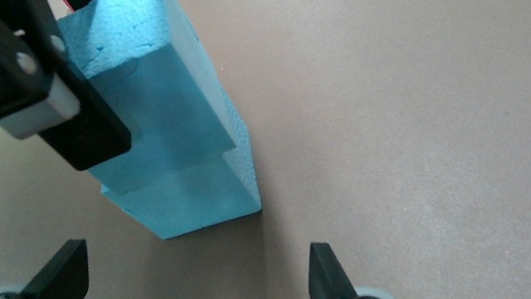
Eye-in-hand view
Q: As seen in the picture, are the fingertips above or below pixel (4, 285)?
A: above
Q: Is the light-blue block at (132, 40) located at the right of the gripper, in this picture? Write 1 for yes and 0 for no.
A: 0
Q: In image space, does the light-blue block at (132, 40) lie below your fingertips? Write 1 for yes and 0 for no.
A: 0
